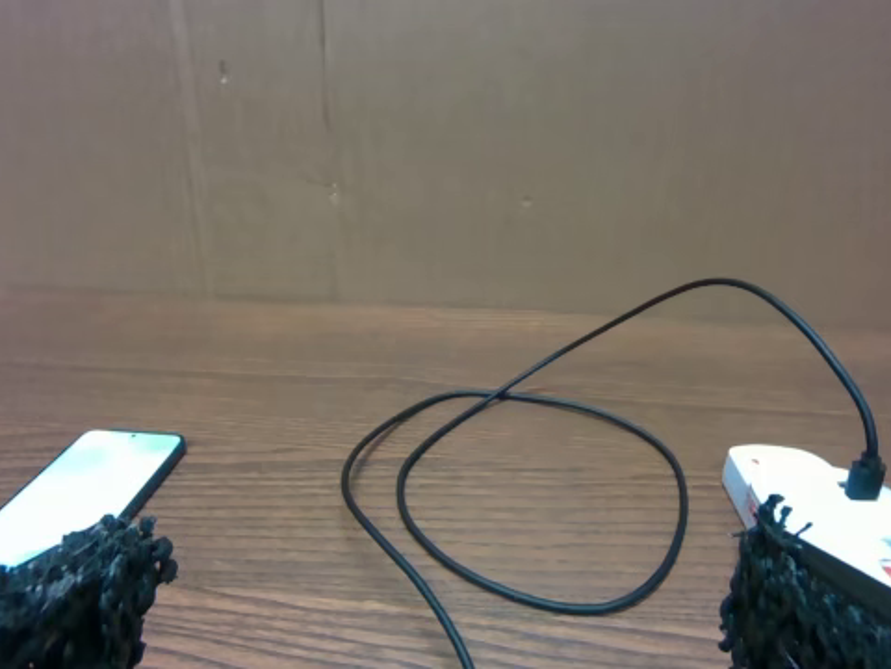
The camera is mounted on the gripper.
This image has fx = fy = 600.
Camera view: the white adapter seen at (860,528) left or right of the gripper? Right.
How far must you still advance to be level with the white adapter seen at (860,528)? Approx. 14.7 centimetres.
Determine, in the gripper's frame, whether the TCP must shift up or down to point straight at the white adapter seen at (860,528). Down.
